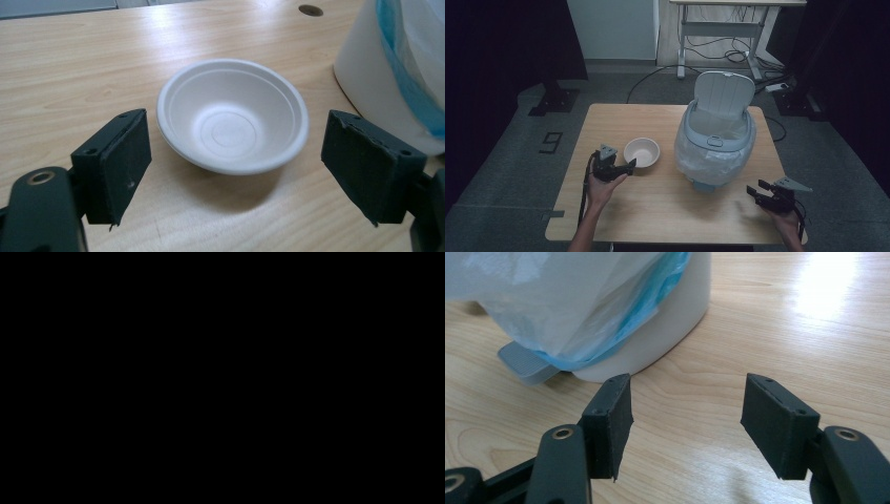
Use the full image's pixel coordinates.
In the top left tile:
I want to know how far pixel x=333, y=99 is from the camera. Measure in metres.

0.284 metres from the camera.

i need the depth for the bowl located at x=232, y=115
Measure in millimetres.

Looks like 250 millimetres.

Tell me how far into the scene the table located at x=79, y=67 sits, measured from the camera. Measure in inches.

The table located at x=79, y=67 sits about 11.1 inches away.

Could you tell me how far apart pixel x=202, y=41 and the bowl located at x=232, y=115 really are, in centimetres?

Around 15.1 centimetres.

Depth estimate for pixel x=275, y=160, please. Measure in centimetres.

The camera is 16.8 centimetres from pixel x=275, y=160.

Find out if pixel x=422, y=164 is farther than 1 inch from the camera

Yes

